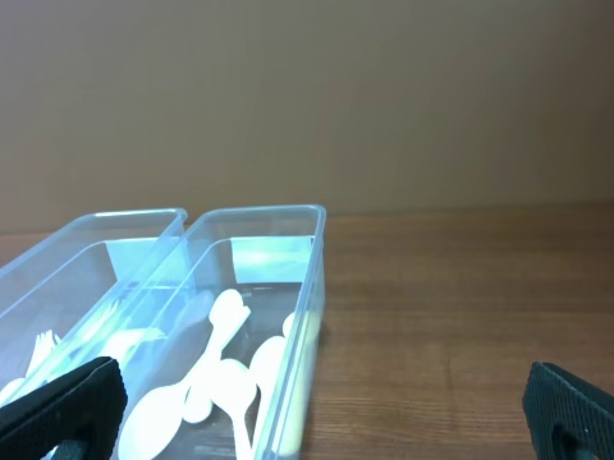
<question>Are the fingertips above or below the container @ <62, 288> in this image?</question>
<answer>In the image, the fingertips are below the container @ <62, 288>.</answer>
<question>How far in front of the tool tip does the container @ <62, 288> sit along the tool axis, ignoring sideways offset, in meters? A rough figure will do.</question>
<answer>About 0.28m, forward only.</answer>
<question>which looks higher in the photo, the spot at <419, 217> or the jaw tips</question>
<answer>The spot at <419, 217> is higher in the photo.</answer>
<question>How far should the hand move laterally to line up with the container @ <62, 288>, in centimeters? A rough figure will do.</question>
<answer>Just about 27cm left.</answer>
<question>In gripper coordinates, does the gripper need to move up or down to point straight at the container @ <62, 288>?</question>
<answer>Move down.</answer>
